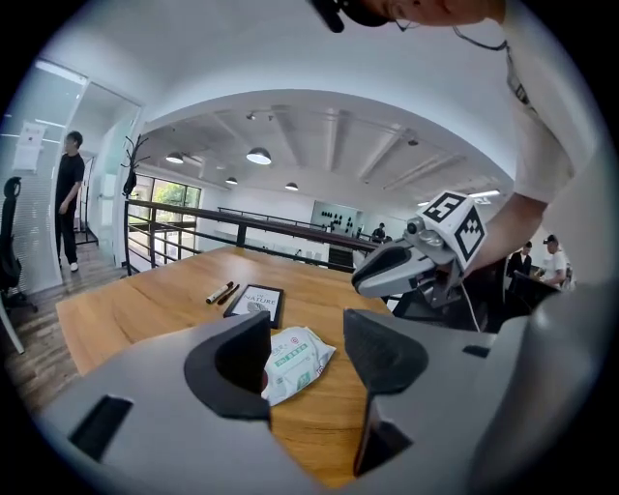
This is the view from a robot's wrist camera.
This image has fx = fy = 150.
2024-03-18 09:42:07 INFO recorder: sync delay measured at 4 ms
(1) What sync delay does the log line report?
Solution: 4 ms
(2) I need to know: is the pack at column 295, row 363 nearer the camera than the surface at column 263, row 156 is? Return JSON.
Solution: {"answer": true}
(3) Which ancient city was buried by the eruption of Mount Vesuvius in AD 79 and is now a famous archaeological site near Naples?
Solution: The city was Pompeii.
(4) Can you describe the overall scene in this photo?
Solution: A gripper reaches over a wooden table in a bright, white-walled indoor space with a railing behind it. On the table are a white and green soft pack, a dark-framed item with a printed cover, and a couple of pen-like items. A person on the right holds a second gripper with black-and-white markers, and other people are in the background.
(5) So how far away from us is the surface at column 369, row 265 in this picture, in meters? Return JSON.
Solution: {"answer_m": 0.21}
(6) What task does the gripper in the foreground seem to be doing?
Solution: Picking up or placing a soft pack
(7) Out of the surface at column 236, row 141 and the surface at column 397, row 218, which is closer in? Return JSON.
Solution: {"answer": "surface at column 236, row 141"}
